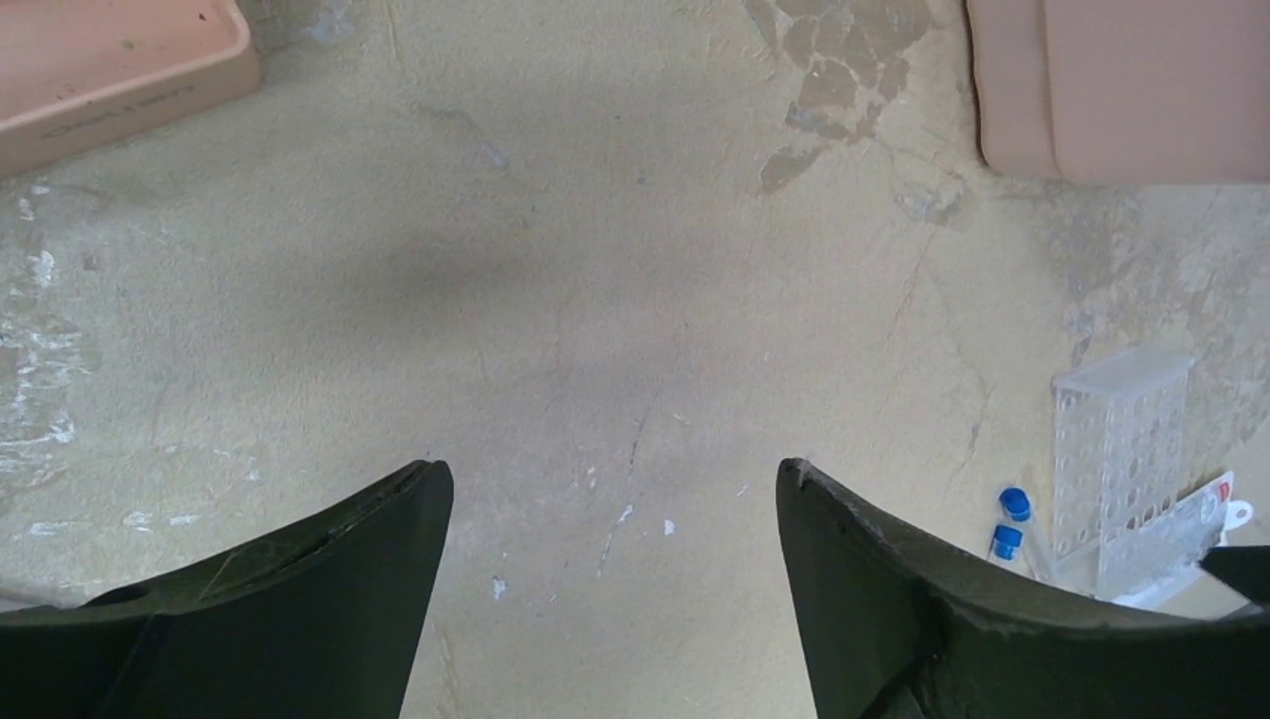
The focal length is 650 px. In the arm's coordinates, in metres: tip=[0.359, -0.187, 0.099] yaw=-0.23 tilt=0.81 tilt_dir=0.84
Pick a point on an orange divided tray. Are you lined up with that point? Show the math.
Orange divided tray: at (72, 71)
Going straight down, the gripper lands at: (511, 405)
Offset right in the image ≈ -0.108 m
Offset up in the image ≈ 0.093 m
Image right, in the arm's axes = (cos(yaw), sin(yaw)) = (cos(-0.23), sin(-0.23)) = (0.974, -0.228)
Image up, in the arm's axes = (-sin(yaw), cos(yaw)) = (0.228, 0.974)
Move = offset right × image right + offset up × image up = -0.108 × (0.974, -0.228) + 0.093 × (0.228, 0.974) = (-0.084, 0.115) m
Target = tip + move = (0.359, -0.187) + (-0.084, 0.115) = (0.275, -0.072) m
Distance to move = √((-0.084)² + 0.115²) = 0.142 m
Lined up (within 0.02 m)? 0.142 ≥ 0.02, so no
